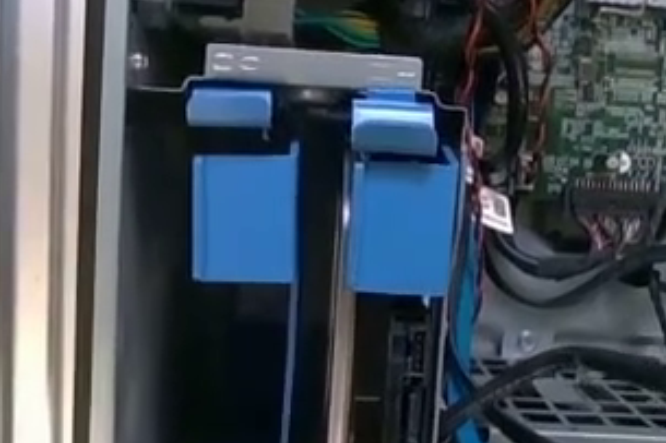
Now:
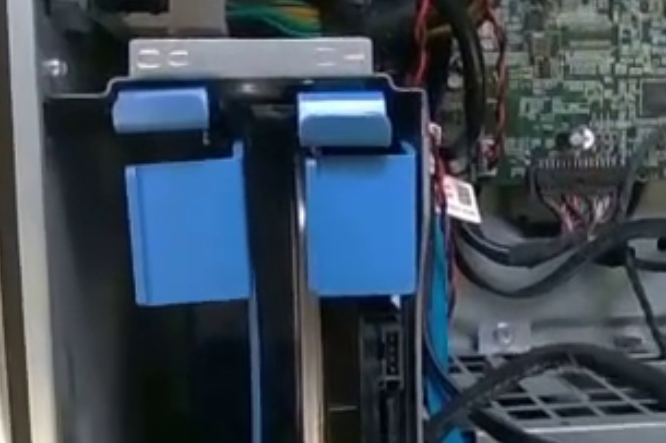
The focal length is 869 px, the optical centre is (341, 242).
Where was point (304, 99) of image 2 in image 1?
[358, 106]
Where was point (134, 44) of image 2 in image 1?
[211, 48]
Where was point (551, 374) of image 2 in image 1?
[568, 383]
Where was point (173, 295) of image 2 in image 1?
[223, 275]
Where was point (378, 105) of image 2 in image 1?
[427, 117]
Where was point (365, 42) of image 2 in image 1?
[417, 62]
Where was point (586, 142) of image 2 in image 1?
[622, 166]
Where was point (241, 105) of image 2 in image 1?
[300, 108]
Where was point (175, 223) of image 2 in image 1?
[233, 210]
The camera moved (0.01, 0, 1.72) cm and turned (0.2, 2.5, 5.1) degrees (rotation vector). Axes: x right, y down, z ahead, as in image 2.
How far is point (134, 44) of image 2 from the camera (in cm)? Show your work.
Same point in image 1: (211, 48)
Lens distortion: small
Corrected for the turn = (211, 48) rotated by (-0.2, -2.5, -5.1) degrees = (155, 64)
Disparity in x = 155 - 134 = 21 px
Pixels from centre = 155 - 341 = -186 px
Depth = (focal length * move right - pixels from centre * move ahead) / disparity = (869 * 0.01 - (-186) * 1.72) / 21 = (8.69 - (-319.92)) / 21 = 328.61 / 21 = 15.6 cm
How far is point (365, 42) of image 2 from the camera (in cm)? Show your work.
Same point in image 1: (417, 62)
Lens distortion: small
Corrected for the turn = (417, 62) rotated by (-0.2, -2.5, -5.1) degrees = (363, 61)
Disparity in y = 61 - 42 = 19 px
Pixels from centre = 61 - 242 = -181 px
Depth = (focal length * move down - pixels from centre * move ahead) / disparity = (869 * 0 - (-181) * 1.72) / 19 = (0 - (-311.32)) / 19 = 311.32 / 19 = 16.4 cm
